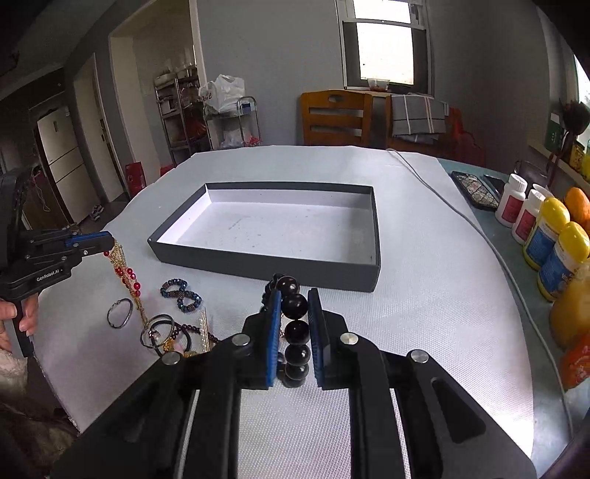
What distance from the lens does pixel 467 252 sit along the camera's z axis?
25.0cm

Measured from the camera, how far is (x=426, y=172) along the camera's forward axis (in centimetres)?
44.5

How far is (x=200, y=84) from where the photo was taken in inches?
48.02

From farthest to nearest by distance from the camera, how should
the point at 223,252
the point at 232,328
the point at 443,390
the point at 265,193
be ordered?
the point at 265,193 > the point at 223,252 > the point at 232,328 > the point at 443,390

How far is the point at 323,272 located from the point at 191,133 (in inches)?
103.70

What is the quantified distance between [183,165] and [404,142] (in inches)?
40.50

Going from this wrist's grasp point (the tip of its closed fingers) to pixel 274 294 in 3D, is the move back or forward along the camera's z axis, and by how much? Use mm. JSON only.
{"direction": "back", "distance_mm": 20}

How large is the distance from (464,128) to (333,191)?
1.109 meters

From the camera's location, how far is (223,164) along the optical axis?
0.585 m

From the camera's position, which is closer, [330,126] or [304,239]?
[304,239]

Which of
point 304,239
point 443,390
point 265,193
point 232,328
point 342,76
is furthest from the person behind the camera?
point 342,76

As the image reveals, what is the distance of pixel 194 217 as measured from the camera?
1.202 ft

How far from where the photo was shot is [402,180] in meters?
0.421

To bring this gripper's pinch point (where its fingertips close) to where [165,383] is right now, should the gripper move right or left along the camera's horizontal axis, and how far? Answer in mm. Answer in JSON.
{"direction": "left", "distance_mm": 39}

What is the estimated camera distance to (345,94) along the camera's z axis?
102.1cm

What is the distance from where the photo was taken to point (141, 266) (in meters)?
0.291

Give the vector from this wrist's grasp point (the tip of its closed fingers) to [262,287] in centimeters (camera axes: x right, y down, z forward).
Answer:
(-3.4, 1.4, 11.7)

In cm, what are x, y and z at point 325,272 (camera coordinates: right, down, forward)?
(3.3, 3.0, 22.1)

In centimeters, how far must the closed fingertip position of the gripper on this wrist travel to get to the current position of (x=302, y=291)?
11.0

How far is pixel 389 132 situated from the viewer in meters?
1.001

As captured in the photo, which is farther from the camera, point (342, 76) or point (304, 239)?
point (342, 76)

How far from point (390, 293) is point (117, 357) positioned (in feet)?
1.043

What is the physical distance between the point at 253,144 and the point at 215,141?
340 millimetres

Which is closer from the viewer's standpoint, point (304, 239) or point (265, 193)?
point (304, 239)

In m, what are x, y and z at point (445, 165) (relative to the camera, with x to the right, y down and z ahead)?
(0.412, -0.206, 0.483)

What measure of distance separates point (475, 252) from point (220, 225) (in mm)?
390

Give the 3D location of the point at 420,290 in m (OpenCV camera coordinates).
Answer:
(0.142, 0.054, 0.219)
